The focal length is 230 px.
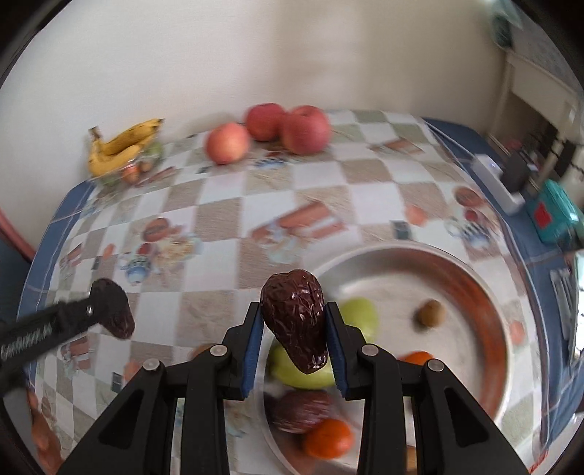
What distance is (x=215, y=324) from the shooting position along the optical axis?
0.637ft

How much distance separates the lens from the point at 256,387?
0.440 feet

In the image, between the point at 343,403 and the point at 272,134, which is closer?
the point at 343,403

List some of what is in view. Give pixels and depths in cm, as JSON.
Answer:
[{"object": "green fruit", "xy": [360, 311], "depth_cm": 15.5}]

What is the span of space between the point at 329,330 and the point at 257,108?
35.3 centimetres

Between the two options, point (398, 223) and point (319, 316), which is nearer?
point (319, 316)

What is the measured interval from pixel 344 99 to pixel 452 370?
474 millimetres

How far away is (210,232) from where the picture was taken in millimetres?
250

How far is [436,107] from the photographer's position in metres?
0.35

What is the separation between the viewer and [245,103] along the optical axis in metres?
0.38

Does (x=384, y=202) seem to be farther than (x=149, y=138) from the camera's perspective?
No

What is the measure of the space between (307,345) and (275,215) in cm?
17.5

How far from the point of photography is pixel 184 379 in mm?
64

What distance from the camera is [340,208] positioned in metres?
0.24

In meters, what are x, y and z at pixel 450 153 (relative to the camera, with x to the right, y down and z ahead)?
(0.288, -0.176, 0.299)

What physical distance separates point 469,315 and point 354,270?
0.13 meters

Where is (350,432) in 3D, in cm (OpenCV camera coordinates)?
(4.2, 12.8, 11.6)

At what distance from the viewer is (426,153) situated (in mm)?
301
